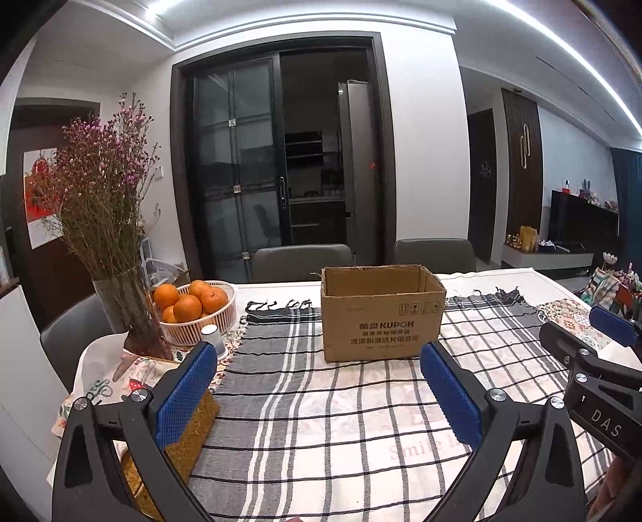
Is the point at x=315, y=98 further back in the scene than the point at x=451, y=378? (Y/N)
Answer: Y
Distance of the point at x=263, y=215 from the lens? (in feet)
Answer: That's 5.6 feet.
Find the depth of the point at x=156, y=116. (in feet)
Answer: 4.2 feet or so.
